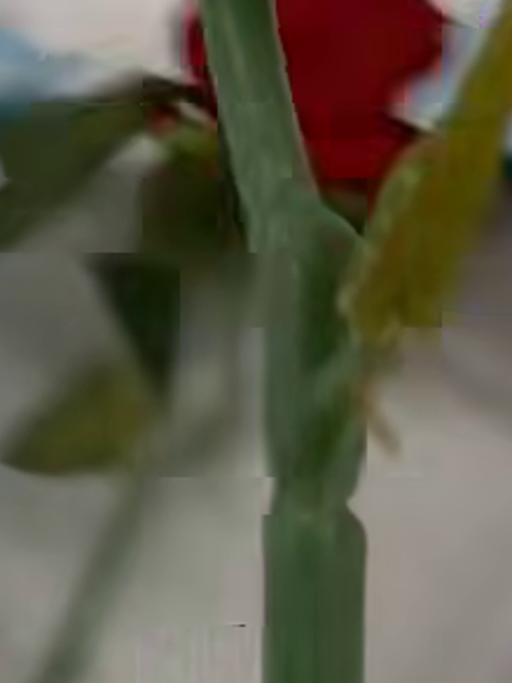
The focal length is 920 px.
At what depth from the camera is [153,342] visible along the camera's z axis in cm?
21.9

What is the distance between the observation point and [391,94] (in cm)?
20.3

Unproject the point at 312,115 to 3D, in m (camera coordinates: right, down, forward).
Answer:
(0.013, -0.051, 0.205)

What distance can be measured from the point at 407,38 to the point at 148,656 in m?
0.167

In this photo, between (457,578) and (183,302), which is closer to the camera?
(457,578)

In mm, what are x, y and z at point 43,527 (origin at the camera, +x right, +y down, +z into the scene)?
(-62, 54, 266)

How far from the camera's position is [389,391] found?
0.247 m

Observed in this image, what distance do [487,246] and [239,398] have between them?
0.264 ft

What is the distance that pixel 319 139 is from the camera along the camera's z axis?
20.5 centimetres

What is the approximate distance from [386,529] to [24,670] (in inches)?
4.23

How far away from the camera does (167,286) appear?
0.738 ft

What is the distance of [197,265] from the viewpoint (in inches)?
11.00

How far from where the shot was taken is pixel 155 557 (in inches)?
9.93

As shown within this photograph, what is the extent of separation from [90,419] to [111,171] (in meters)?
0.086

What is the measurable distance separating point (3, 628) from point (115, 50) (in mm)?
196

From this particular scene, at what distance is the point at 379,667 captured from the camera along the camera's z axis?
22.4cm

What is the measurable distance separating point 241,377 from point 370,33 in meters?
0.103

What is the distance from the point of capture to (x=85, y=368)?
0.920ft

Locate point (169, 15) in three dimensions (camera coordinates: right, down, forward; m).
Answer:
(-0.030, -0.114, 0.320)
